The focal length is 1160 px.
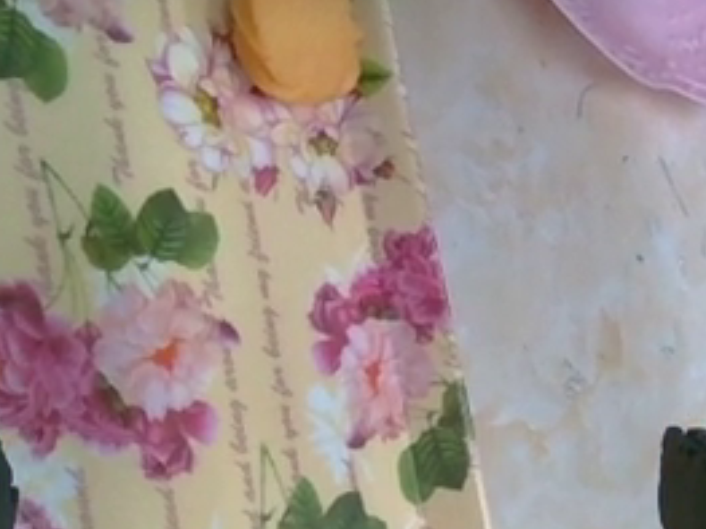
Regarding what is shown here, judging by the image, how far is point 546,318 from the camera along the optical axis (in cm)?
36.6

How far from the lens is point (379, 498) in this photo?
29.9 centimetres

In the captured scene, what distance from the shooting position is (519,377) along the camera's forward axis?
1.152 feet

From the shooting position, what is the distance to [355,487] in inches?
11.55

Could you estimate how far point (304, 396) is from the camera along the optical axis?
0.943 ft

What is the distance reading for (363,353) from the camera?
12.00 inches

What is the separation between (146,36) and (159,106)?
0.017m

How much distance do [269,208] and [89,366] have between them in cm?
6.7

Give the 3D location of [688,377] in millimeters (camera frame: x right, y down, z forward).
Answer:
(119, 40, 414)

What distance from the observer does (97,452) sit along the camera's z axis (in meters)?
0.245

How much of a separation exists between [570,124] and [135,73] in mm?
173

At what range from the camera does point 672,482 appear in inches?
5.59

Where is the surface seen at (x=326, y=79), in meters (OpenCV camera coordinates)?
(-0.007, -0.046, 0.294)

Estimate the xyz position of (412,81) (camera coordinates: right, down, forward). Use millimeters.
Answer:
(17, -53, 342)

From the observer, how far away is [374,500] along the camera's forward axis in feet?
0.973
